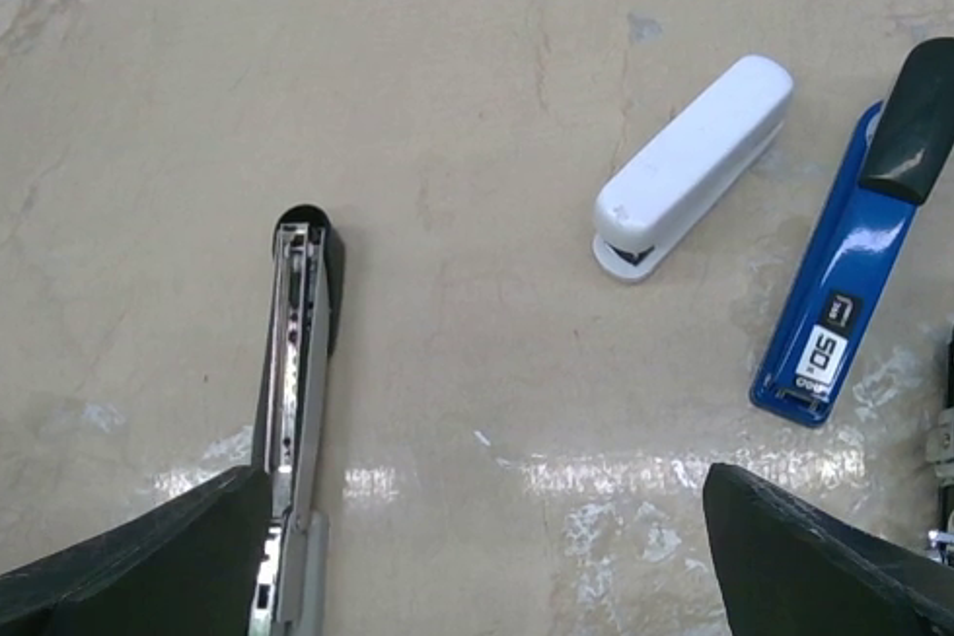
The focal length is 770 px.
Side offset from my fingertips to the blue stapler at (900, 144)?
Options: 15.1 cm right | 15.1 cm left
15.1 cm right

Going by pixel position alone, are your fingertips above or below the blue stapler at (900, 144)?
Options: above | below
below

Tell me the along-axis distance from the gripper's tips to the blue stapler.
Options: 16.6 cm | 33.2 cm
16.6 cm

